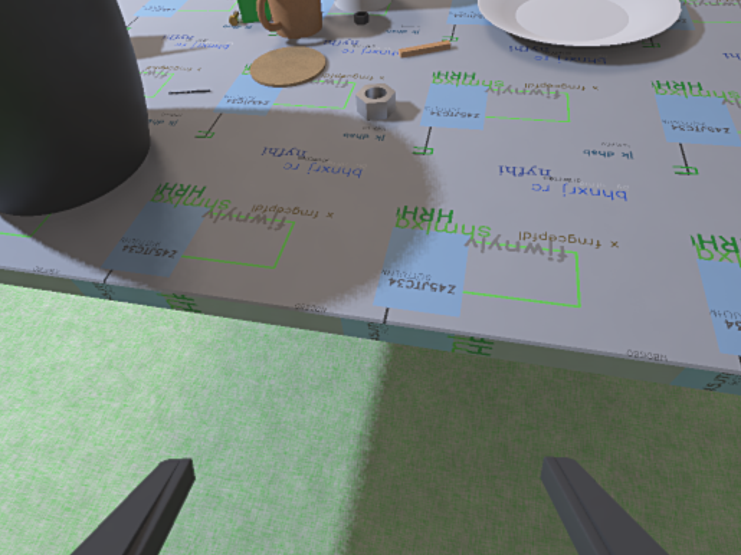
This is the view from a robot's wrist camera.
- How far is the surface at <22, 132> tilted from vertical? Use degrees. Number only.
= 8
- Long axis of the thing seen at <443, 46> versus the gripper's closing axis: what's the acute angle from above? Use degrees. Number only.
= 13
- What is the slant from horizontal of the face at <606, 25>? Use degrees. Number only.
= 0
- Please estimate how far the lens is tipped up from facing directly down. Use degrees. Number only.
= 40
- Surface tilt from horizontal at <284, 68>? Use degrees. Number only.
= 0
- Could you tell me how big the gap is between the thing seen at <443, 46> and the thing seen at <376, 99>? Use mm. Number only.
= 99
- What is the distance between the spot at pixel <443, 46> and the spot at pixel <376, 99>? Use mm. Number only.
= 169
